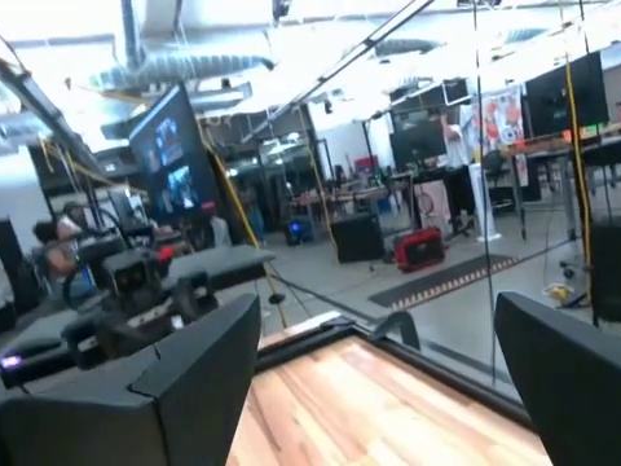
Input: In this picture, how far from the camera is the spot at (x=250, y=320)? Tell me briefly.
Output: About 0.10 m.
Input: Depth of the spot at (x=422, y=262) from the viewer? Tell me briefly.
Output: 4.17 m or so.
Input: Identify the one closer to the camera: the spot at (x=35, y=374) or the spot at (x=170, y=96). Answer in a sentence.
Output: The spot at (x=35, y=374) is in front.
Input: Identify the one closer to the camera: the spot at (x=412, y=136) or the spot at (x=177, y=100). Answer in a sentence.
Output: The spot at (x=177, y=100) is in front.
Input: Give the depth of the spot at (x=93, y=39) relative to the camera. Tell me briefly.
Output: Somewhere near 4.38 m.
